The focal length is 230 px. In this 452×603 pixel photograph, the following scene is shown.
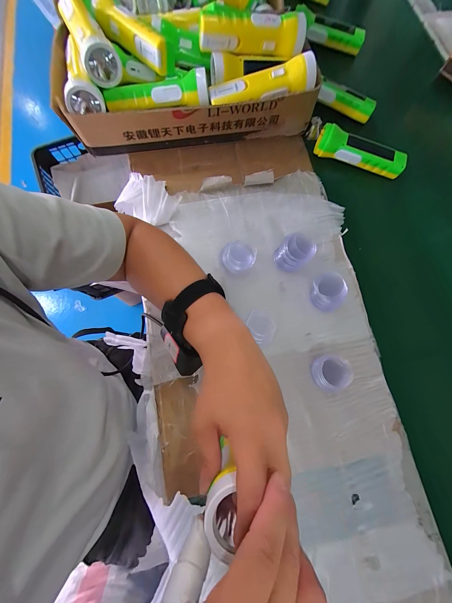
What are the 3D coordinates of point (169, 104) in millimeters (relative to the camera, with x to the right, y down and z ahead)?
(-86, -303, 359)

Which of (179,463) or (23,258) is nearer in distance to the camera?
(23,258)

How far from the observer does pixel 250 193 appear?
0.413 meters

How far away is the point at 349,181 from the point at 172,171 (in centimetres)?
35.9

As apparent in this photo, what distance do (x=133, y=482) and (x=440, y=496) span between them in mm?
1073

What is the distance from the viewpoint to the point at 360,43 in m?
0.489

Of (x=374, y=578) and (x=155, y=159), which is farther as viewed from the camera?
(x=155, y=159)

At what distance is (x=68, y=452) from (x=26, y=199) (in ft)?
0.820

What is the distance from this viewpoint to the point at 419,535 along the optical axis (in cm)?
29.7

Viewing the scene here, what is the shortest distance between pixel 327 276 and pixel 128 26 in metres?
0.448

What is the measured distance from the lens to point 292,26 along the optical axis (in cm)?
34.8

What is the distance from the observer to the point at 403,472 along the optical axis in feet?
1.035

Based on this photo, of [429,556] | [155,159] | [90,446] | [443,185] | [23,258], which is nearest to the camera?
[23,258]

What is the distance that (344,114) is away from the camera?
45.0cm

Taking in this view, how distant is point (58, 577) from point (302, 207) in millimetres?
581

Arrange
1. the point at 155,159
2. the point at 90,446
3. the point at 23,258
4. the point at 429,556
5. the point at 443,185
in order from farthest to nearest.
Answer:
the point at 443,185 > the point at 155,159 > the point at 429,556 > the point at 90,446 > the point at 23,258

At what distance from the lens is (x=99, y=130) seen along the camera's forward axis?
35.1 centimetres

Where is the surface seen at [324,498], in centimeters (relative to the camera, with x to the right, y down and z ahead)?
(13.1, 26.1, 30.8)

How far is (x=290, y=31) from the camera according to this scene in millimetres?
352

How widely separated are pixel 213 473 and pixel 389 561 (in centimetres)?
30.2

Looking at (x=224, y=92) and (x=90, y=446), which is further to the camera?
(x=224, y=92)

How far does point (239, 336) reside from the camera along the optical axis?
22.5 cm

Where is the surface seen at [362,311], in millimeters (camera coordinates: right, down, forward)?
(216, 16, 370)
